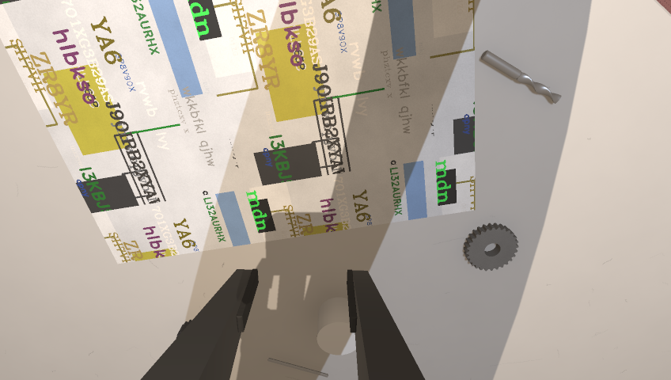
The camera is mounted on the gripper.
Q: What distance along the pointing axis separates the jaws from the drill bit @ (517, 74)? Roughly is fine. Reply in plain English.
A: Ignoring sideways offset, the drill bit @ (517, 74) is ahead of the fingertips along the tool axis by 11 centimeters.
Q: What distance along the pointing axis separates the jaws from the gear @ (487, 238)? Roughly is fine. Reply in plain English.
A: Ignoring sideways offset, the gear @ (487, 238) is ahead of the fingertips along the tool axis by 11 centimeters.
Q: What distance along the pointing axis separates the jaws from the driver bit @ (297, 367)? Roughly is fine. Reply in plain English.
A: Ignoring sideways offset, the driver bit @ (297, 367) is ahead of the fingertips along the tool axis by 12 centimeters.
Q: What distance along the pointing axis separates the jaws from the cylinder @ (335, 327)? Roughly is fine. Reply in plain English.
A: Ignoring sideways offset, the cylinder @ (335, 327) is ahead of the fingertips along the tool axis by 9 centimeters.
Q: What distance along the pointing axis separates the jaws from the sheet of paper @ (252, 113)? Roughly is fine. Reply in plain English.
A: Ignoring sideways offset, the sheet of paper @ (252, 113) is ahead of the fingertips along the tool axis by 12 centimeters.
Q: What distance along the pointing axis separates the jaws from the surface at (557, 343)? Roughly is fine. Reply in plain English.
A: Ignoring sideways offset, the surface at (557, 343) is ahead of the fingertips along the tool axis by 12 centimeters.
